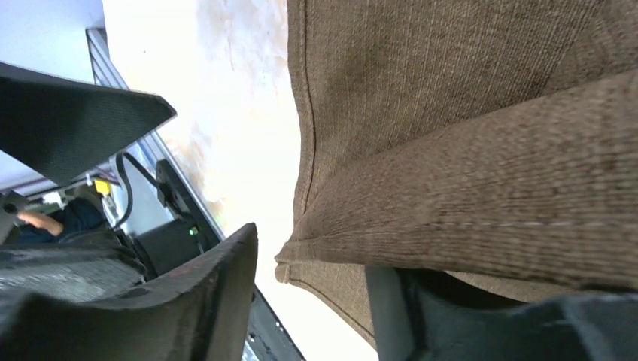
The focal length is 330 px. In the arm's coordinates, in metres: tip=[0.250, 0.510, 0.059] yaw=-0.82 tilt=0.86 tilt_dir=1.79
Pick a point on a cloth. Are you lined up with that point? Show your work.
Cloth: pixel (466, 97)
Spot straight below the gripper: (310, 227)
Gap right in the image ≈ 0.045 m
Gap up in the image ≈ 0.061 m
Image right, in the arm's axes = (cos(yaw), sin(yaw)) = (cos(-0.82), sin(-0.82)) = (0.682, -0.731)
Image up, in the arm's axes = (-sin(yaw), cos(yaw)) = (0.731, 0.682)
Move = gap right × image right + gap up × image up = 0.045 × (0.682, -0.731) + 0.061 × (0.731, 0.682) = (0.075, 0.009) m
Target = tip + move = (0.250, 0.510) + (0.075, 0.009) = (0.325, 0.519) m
Length of the move = √(0.075² + 0.009²) = 0.076 m
Lined up (within 0.02 m)? 0.076 ≥ 0.02, so no
